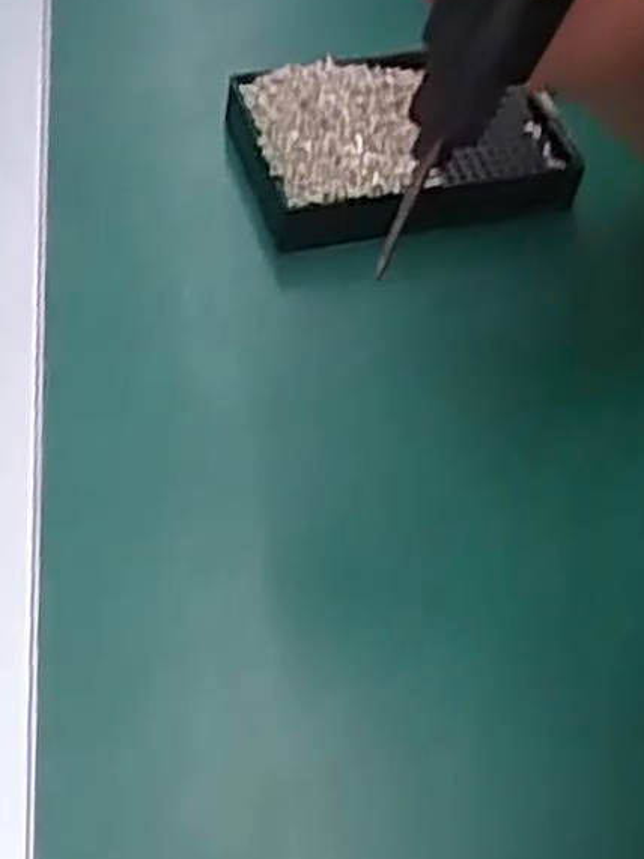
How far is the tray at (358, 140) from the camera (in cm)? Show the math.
Edge pixels: (239, 165), (559, 115)
Actual size ≈ 14.5 cm
Size in pixels = √((559 - 239)² + (165 - 115)²) = 324 px
Focal length ≈ 1150 px
Depth = focal length × actual size / size in pixels = 1150 × 14.5 / 324 = 51.5 cm
